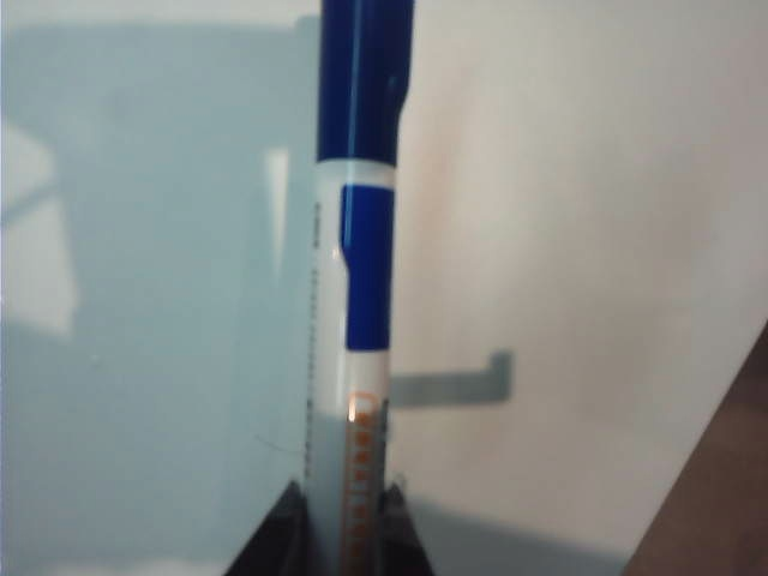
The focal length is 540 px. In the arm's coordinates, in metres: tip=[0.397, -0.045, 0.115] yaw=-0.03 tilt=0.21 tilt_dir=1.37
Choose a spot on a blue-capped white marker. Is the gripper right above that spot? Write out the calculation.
Blue-capped white marker: at (355, 277)
Where the gripper would land: (340, 507)
Gap right in the image: about 0.003 m
Gap up in the image: about 0.042 m
Image right, in the arm's axes = (cos(yaw), sin(yaw)) = (cos(-0.03), sin(-0.03)) = (1.000, -0.030)
Image up, in the arm's axes = (-sin(yaw), cos(yaw)) = (0.030, 1.000)
Move = gap right * image right + gap up * image up = 0.003 * (1.000, -0.030) + 0.042 * (0.030, 1.000) = (0.004, 0.042) m
New position = tip + move = (0.397, -0.045) + (0.004, 0.042) = (0.401, -0.003) m
Distance to move = sqrt(0.004^2 + 0.042^2) = 0.042 m
Lined up (within 0.02 m)? 0.042 >= 0.02, so no
